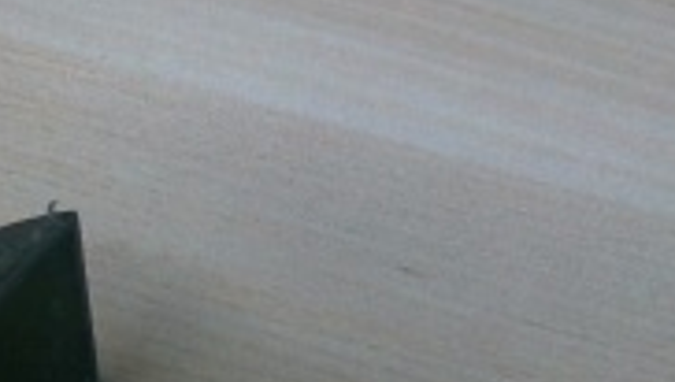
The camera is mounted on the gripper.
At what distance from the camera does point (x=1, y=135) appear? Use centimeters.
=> 11.8 centimeters.
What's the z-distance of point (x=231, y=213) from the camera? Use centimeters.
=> 11.0 centimeters.
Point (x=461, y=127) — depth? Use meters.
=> 0.115 meters.
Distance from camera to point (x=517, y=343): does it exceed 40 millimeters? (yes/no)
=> Yes.
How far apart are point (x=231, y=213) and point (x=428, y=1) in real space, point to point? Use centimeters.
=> 4.6 centimeters.
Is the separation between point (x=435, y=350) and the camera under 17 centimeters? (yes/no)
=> Yes.
